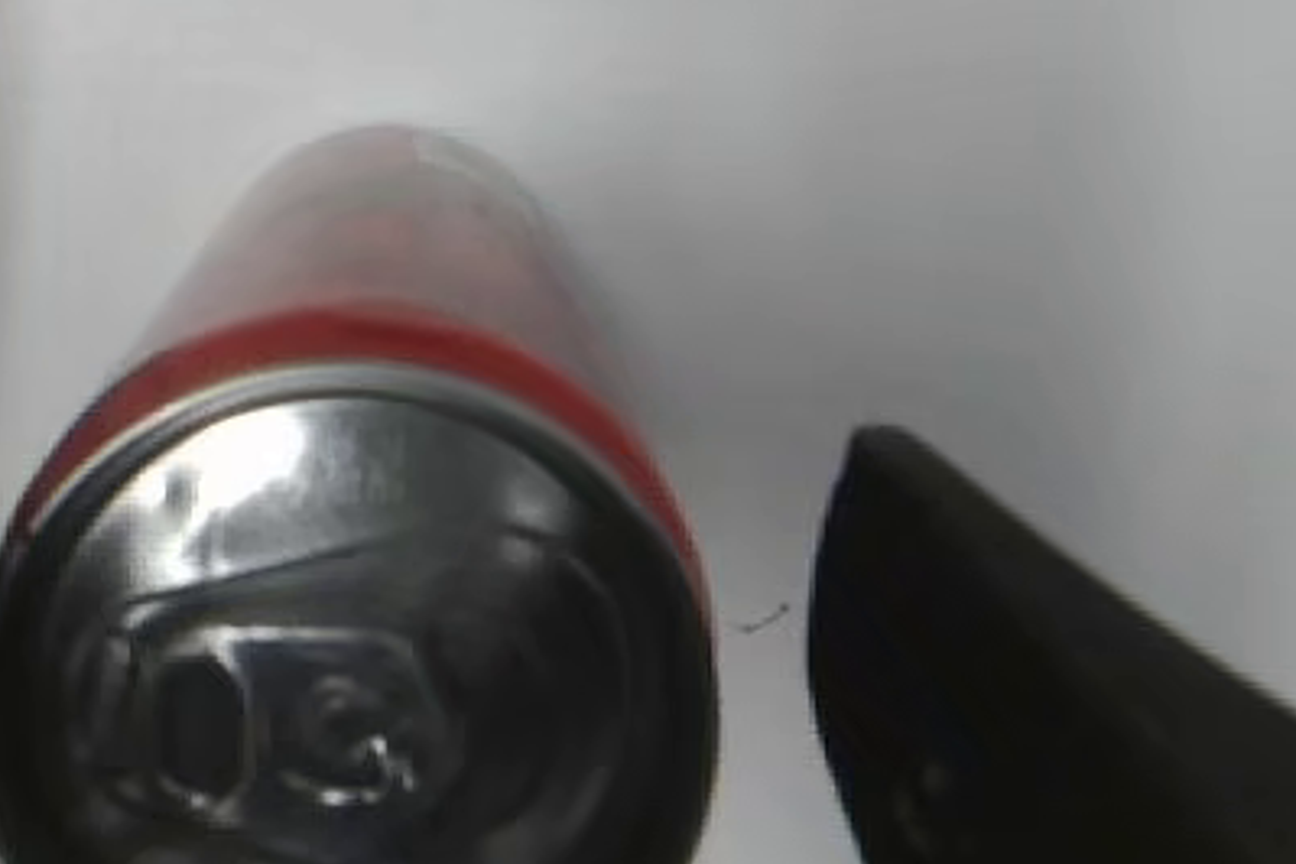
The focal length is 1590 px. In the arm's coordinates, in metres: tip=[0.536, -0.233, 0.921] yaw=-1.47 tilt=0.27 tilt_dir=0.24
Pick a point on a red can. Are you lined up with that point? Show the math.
Red can: pixel (342, 722)
Where the gripper would land: (404, 574)
Gap right in the image ≈ -0.005 m
Gap up in the image ≈ -0.008 m
Image right, in the arm's axes = (cos(yaw), sin(yaw)) = (cos(-1.47), sin(-1.47)) = (0.101, -0.995)
Image up, in the arm's axes = (-sin(yaw), cos(yaw)) = (0.995, 0.101)
Move = gap right × image right + gap up × image up = -0.005 × (0.101, -0.995) + (-0.008) × (0.995, 0.101) = (-0.008, 0.004) m
Goal = tip + move = (0.536, -0.233) + (-0.008, 0.004) = (0.528, -0.229) m
Distance to move = √((-0.008)² + 0.004²) = 0.009 m
Lined up (within 0.02 m)? 0.009 < 0.02, so yes
